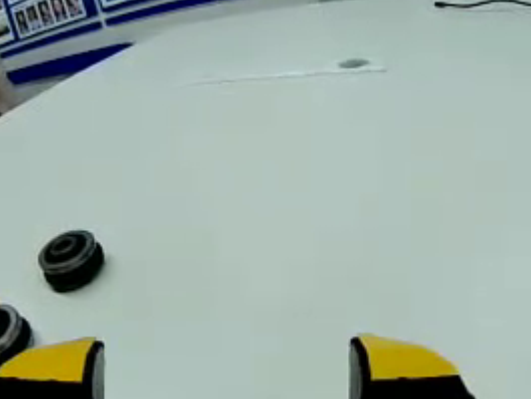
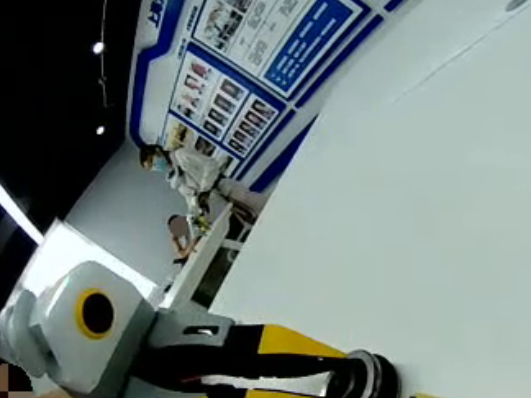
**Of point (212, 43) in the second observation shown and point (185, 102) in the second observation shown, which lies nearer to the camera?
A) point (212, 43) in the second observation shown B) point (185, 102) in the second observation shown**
A)

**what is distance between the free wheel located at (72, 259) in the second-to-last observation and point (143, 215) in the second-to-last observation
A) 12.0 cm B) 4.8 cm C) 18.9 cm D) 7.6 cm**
D)

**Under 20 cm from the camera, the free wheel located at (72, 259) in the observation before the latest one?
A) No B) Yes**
A)

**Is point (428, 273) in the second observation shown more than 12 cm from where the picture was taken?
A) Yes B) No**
A)

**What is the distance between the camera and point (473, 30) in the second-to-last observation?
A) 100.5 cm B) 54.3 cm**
B)

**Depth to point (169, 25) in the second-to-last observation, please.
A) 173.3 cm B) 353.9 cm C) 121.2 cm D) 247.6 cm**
D)

